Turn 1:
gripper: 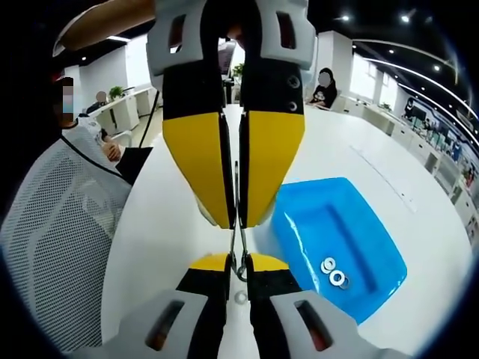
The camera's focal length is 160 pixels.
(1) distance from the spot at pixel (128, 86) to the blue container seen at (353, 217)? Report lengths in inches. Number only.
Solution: 202.6
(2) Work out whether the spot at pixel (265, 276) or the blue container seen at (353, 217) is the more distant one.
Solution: blue container seen at (353, 217)
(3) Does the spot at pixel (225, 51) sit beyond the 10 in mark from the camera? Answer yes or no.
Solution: yes
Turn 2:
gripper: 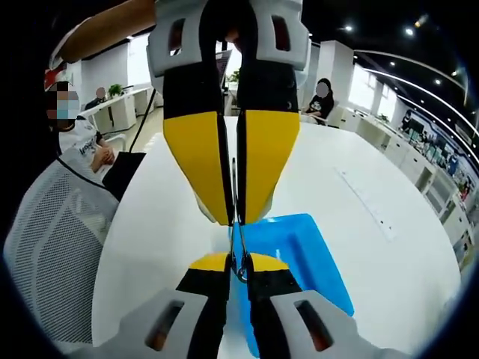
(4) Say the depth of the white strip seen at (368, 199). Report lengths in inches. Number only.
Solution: 13.0
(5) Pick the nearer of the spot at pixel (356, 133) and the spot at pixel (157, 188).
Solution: spot at pixel (157, 188)
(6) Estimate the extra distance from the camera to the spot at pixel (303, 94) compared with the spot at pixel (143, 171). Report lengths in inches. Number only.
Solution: 129.0
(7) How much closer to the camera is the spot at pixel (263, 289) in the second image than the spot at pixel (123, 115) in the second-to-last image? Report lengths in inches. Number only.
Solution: 91.0
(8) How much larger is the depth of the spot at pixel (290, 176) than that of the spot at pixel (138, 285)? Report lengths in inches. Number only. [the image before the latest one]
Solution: 6.2
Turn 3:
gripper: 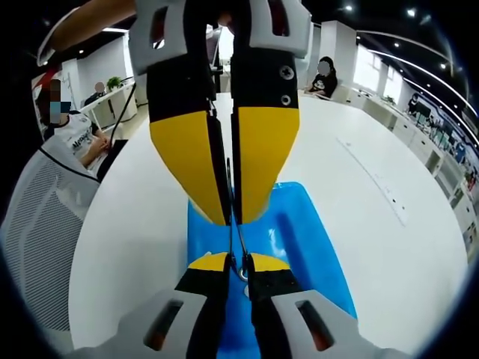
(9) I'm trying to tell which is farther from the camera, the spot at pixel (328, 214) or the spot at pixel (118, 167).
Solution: spot at pixel (118, 167)
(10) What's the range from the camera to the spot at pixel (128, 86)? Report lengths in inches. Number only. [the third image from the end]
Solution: 116.9
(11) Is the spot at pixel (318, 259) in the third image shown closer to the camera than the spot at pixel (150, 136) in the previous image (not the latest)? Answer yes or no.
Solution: yes
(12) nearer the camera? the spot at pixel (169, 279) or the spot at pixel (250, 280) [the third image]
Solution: spot at pixel (250, 280)
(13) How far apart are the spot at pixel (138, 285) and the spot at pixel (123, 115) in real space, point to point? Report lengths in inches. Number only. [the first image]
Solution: 140.4
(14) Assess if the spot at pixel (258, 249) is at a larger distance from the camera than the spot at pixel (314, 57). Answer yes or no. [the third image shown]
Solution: no
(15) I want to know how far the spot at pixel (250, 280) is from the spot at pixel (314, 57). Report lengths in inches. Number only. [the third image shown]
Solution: 184.8
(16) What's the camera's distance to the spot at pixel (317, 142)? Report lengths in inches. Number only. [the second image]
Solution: 23.1
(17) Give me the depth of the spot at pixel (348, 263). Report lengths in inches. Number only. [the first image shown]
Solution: 5.7
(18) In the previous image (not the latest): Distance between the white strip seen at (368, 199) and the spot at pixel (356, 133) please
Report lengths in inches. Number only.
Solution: 113.0
